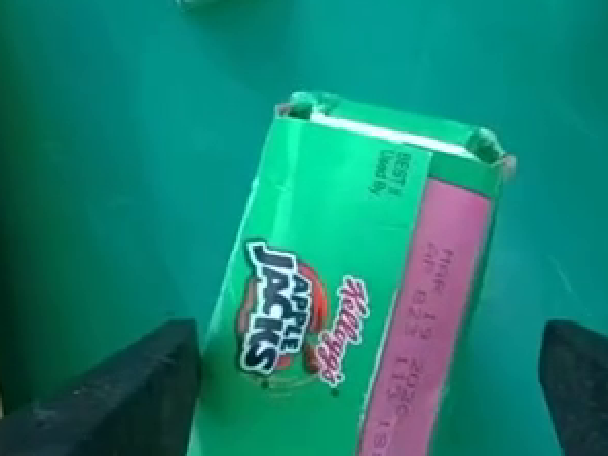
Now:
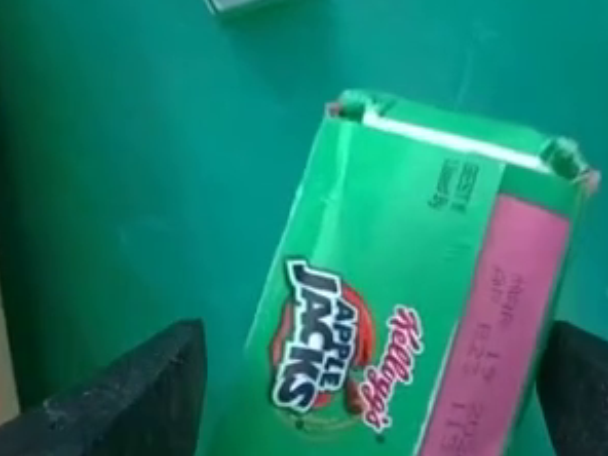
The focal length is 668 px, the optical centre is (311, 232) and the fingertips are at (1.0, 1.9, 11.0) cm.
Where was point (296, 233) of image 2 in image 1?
[255, 217]
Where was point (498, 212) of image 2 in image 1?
[428, 194]
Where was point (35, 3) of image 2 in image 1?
out of view
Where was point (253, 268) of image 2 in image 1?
[217, 242]
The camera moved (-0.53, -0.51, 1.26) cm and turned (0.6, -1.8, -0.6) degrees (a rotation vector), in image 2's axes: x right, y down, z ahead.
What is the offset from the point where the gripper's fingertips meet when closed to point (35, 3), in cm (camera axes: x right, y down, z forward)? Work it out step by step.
Same point in image 1: out of view, so can't triangulate
Depth ≈ 24.7 cm
Right of the camera = (x − centre x) × depth ÷ focal length = (35 − 311) × 24.7 ÷ 668 = -10.2 cm
Down from the camera = (y − centre y) × depth ÷ focal length = (3 − 232) × 24.7 ÷ 668 = -8.5 cm
From the fingertips = (right, down, depth) − fingertips = (-10.2, -8.5, 24.7) − (1.0, 1.9, 11.0) = (-11.2, -10.4, 13.7) cm
Between the fingers? no
